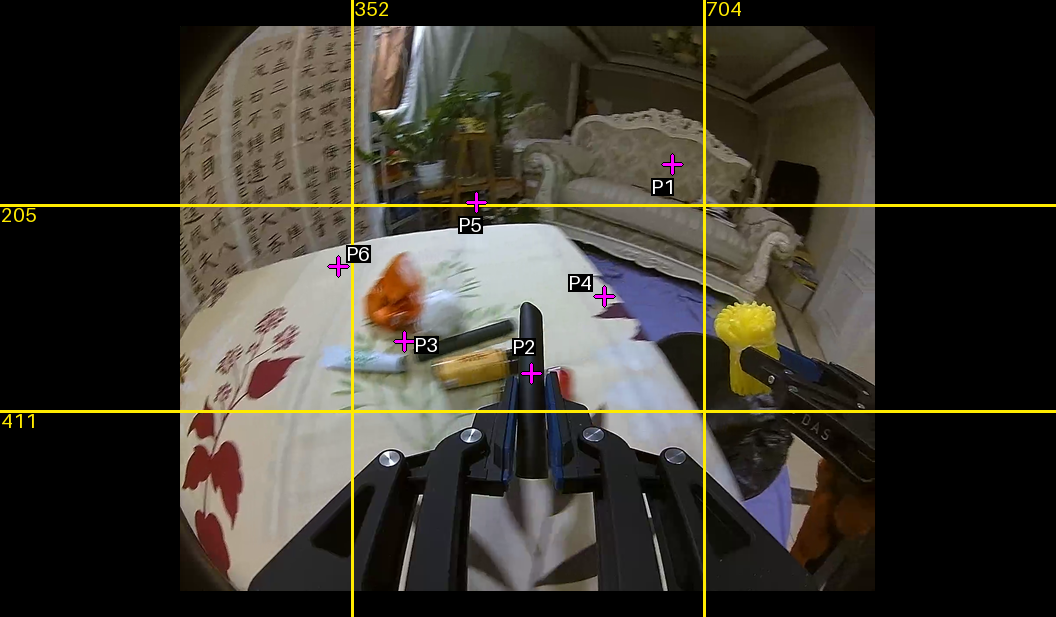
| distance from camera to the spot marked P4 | 11.9 inches |
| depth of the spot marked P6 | 12.8 inches |
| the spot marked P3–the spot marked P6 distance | 8.8 inches |
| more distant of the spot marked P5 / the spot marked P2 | the spot marked P5 |
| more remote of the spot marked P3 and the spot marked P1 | the spot marked P1 |
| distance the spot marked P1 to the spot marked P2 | 87.0 inches |
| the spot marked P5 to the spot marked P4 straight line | 51.9 inches |
